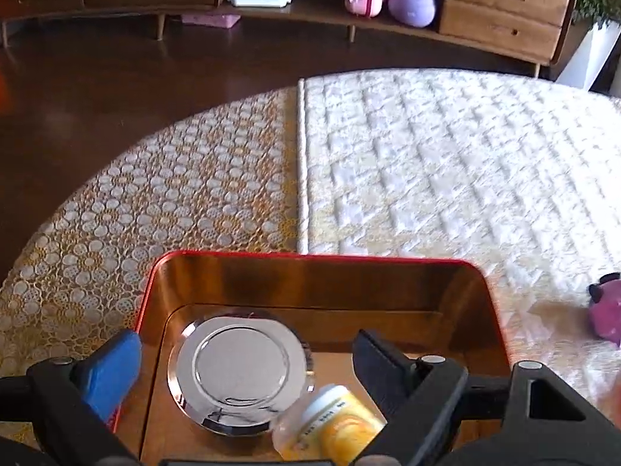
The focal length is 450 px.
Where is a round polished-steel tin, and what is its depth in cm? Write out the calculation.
Position in the image: (241, 373)
Edges: (168, 376), (311, 376)
Apparent span = 311 − 168 = 143 px
Actual span ≈ 7.3 cm
Depth = focal length × actual span / apparent span = 450 × 7.3 / 143 = 23.0 cm
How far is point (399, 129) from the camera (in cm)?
42.1
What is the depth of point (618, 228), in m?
0.33
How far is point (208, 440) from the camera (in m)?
0.22
